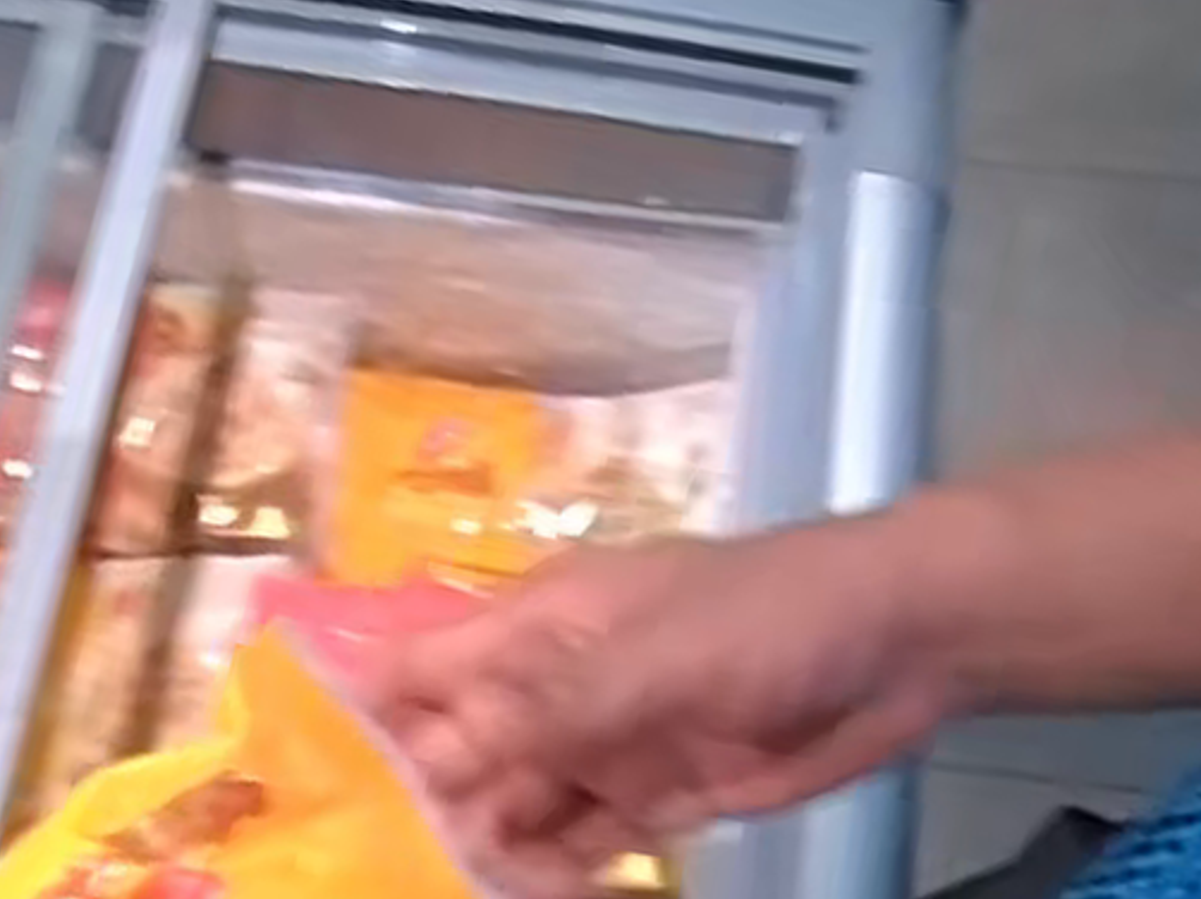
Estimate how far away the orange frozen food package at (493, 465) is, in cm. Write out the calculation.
Edge pixels: (319, 475), (720, 496)
Physical span: about 21.9 cm
Apparent span = sqrt((720 - 319)^2 + (496 - 475)^2) = 402 px
Focal length: about 1860 px
Depth = focal length * physical span / apparent span = 1860 * 21.9 / 402 = 101.3 cm
